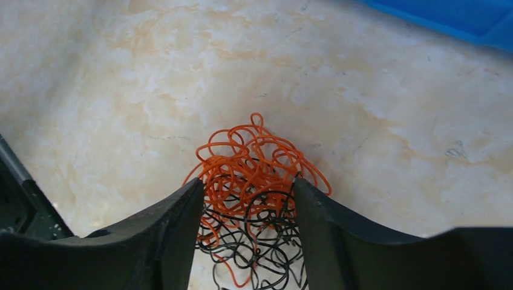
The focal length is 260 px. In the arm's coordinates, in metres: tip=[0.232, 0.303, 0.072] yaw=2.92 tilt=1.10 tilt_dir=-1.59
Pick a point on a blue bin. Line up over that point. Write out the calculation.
Blue bin: at (476, 20)
Spot straight below the gripper: (267, 185)
Offset right in the picture ≈ 0.123 m
Offset up in the picture ≈ 0.084 m
Picture right, in the arm's axes = (cos(yaw), sin(yaw)) = (cos(2.92), sin(2.92)) = (-0.976, 0.220)
Picture up, in the arm's axes = (-sin(yaw), cos(yaw)) = (-0.220, -0.976)
Move = offset right × picture right + offset up × picture up = 0.123 × (-0.976, 0.220) + 0.084 × (-0.220, -0.976) = (-0.139, -0.055) m
Goal = tip + move = (0.232, 0.303) + (-0.139, -0.055) = (0.093, 0.248) m
Distance to move = √((-0.139)² + (-0.055)²) = 0.149 m
Lined up before moving (within 0.02 m)? 0.149 ≥ 0.02, so no
